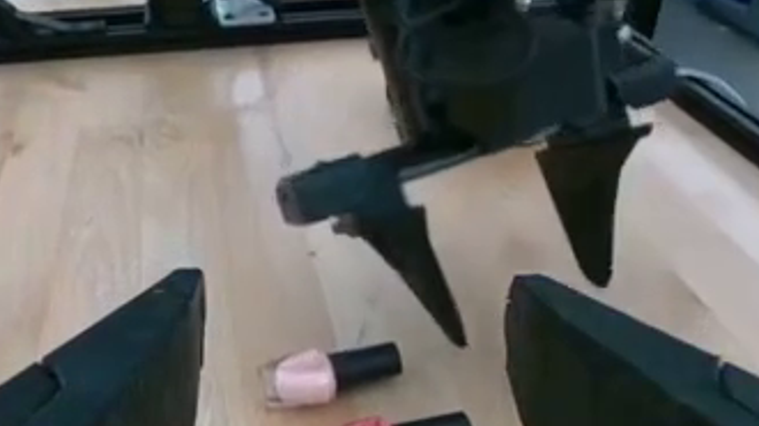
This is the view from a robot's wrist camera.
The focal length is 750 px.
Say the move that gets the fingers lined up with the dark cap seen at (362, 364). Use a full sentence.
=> In the wrist camera view, aligning the jaws with the dark cap seen at (362, 364) takes a move of 1.0 inches right and 5.4 inches down.
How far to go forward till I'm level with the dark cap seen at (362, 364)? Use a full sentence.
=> Along where the gripper points, the separation between its tips and the dark cap seen at (362, 364) is 7.0 inches.
